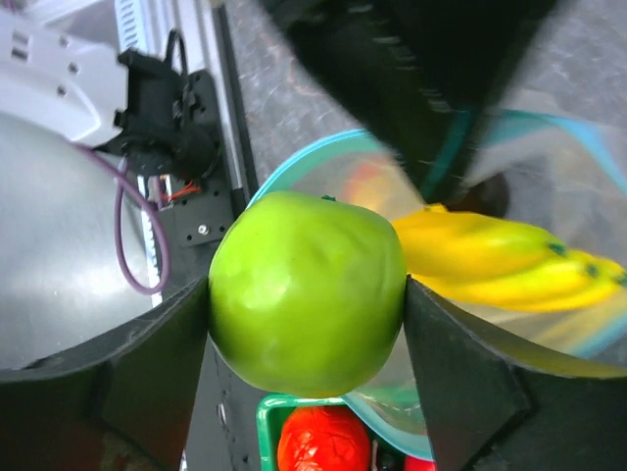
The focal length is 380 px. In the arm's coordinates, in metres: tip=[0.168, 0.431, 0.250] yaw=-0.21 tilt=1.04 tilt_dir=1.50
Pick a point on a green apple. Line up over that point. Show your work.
Green apple: pixel (305, 280)
Where the gripper would land: (306, 289)
Gap right in the image ≈ 0.007 m
Gap up in the image ≈ 0.002 m
Image right, in the arm's axes = (cos(yaw), sin(yaw)) = (cos(-0.21), sin(-0.21)) = (0.978, -0.208)
Image up, in the arm's axes = (-sin(yaw), cos(yaw)) = (0.208, 0.978)
Move = gap right × image right + gap up × image up = 0.007 × (0.978, -0.208) + 0.002 × (0.208, 0.978) = (0.007, 0.000) m
New position = tip + move = (0.168, 0.431) + (0.007, 0.000) = (0.175, 0.431) m
Length of the move = √(0.007² + 0.000²) = 0.007 m
Lined up before moving (within 0.02 m)? 0.007 < 0.02, so yes
